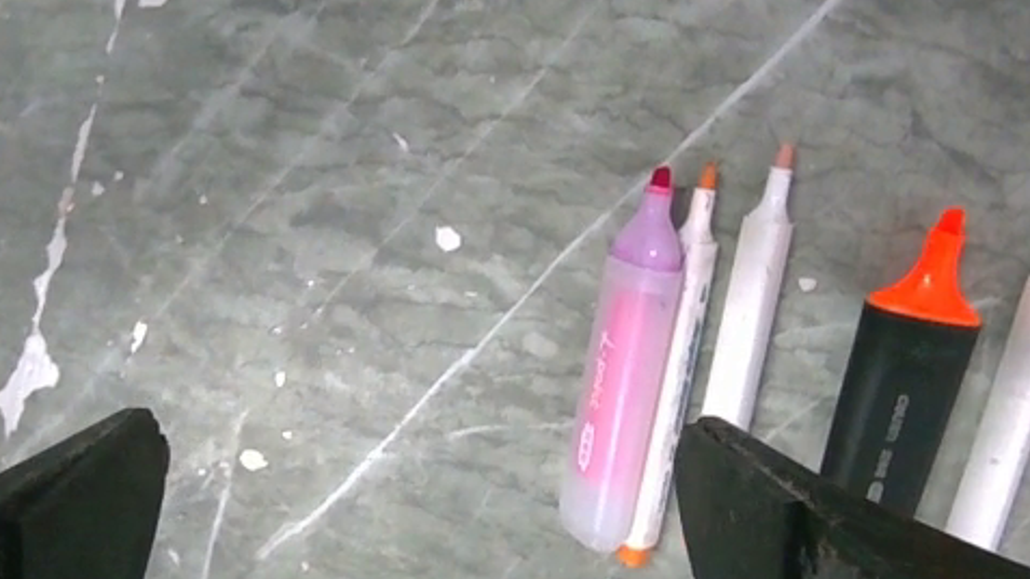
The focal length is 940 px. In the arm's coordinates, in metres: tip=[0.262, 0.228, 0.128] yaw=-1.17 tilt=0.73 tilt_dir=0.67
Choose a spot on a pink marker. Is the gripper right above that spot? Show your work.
Pink marker: at (631, 331)
Going straight down, the gripper lands at: (537, 317)
Error right in the picture: about 0.027 m
Error up in the picture: about 0.000 m
Picture right, in the arm's axes = (cos(yaw), sin(yaw)) = (cos(-1.17), sin(-1.17)) = (0.390, -0.921)
Picture up, in the arm's axes = (-sin(yaw), cos(yaw)) = (0.921, 0.390)
Move = error right * picture right + error up * picture up = 0.027 * (0.390, -0.921) + 0.000 * (0.921, 0.390) = (0.011, -0.025) m
Target = tip + move = (0.262, 0.228) + (0.011, -0.025) = (0.273, 0.203) m
Length of the move = sqrt(0.011^2 + (-0.025)^2) = 0.027 m
Lined up (within 0.02 m)? 0.027 >= 0.02, so no
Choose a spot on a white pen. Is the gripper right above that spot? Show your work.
White pen: at (696, 234)
Going straight down, the gripper lands at: (537, 317)
Error right in the picture: about 0.042 m
Error up in the picture: about 0.025 m
Picture right, in the arm's axes = (cos(yaw), sin(yaw)) = (cos(-1.17), sin(-1.17)) = (0.390, -0.921)
Picture up, in the arm's axes = (-sin(yaw), cos(yaw)) = (0.921, 0.390)
Move = error right * picture right + error up * picture up = 0.042 * (0.390, -0.921) + 0.025 * (0.921, 0.390) = (0.039, -0.029) m
Target = tip + move = (0.262, 0.228) + (0.039, -0.029) = (0.301, 0.199) m
Length of the move = sqrt(0.039^2 + (-0.029)^2) = 0.049 m
Lined up (within 0.02 m)? 0.049 >= 0.02, so no
